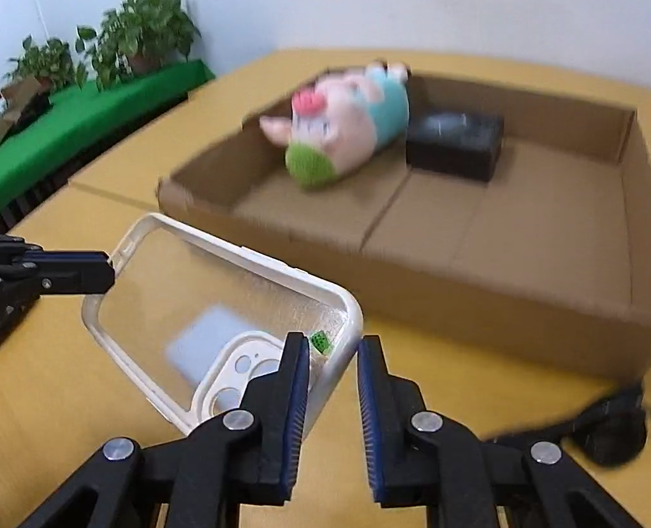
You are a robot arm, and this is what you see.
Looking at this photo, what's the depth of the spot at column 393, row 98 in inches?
17.1 inches.
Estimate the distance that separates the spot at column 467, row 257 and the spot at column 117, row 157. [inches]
25.2 inches.
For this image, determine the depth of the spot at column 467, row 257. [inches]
13.2 inches.
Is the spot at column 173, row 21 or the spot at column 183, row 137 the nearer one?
The spot at column 183, row 137.
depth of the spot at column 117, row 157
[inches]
25.6 inches.
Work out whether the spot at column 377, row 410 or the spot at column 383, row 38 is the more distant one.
The spot at column 383, row 38.
